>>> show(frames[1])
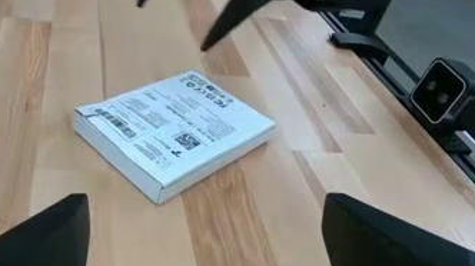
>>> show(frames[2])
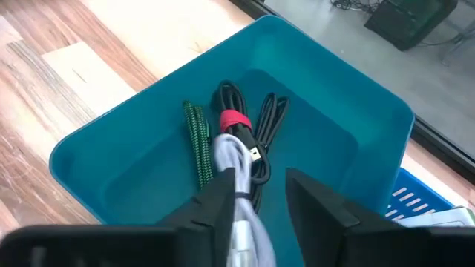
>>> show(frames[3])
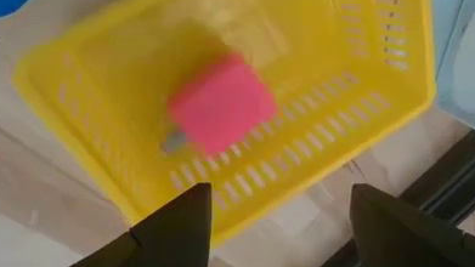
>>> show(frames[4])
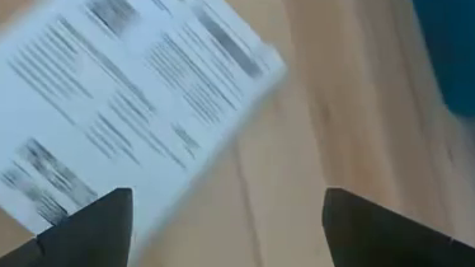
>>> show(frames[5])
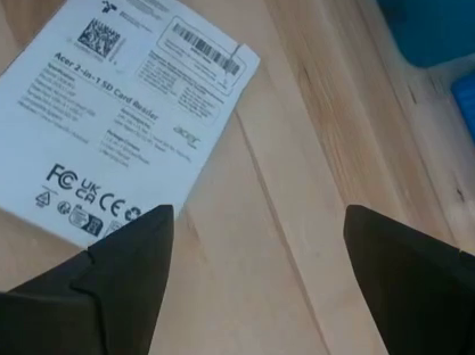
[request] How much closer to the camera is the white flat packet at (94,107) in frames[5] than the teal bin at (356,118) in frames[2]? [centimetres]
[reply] 13.2 centimeters
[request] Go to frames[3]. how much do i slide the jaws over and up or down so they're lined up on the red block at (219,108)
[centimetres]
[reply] left 2.2 centimeters and up 0.5 centimeters
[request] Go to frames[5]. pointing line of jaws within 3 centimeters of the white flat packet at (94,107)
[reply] no
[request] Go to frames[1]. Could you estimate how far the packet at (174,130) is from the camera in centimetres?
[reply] ~32.9 centimeters
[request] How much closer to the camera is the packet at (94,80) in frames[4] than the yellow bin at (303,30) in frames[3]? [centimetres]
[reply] 7.1 centimeters
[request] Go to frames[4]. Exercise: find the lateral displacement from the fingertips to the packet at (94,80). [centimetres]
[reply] left 4.3 centimeters
